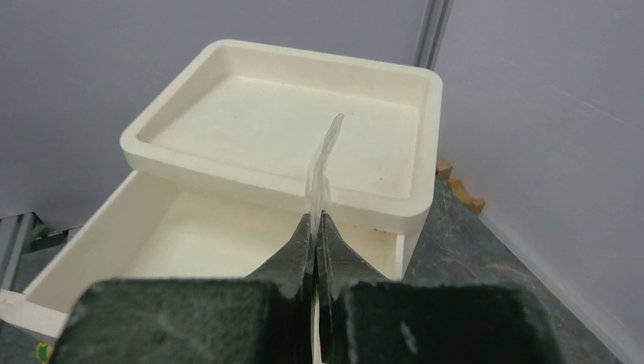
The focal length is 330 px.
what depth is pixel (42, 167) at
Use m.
0.499 m
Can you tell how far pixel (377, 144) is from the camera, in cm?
31.1 cm
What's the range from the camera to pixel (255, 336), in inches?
1.2 in
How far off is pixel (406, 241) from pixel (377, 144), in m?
0.100 m
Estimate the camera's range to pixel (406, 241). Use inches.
10.1 in
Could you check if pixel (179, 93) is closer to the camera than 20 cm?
nope
